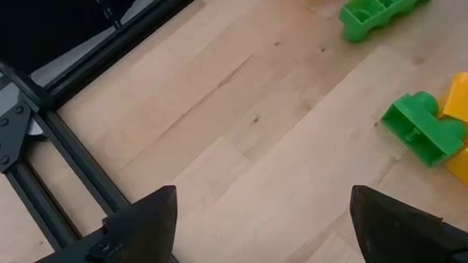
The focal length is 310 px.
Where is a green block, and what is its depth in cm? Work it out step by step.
Pixel: (433, 137)
Edge pixels: (397, 99), (454, 152)
Span in the image = √((454 - 397)² + (152 - 99)²) = 78 px
Physical span ≈ 6.4 cm
Distance = focal length · physical span / span in the image = 310 · 6.4 / 78 = 25.4 cm
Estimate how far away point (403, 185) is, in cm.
27.9
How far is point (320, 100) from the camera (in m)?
0.319
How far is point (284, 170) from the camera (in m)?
0.297
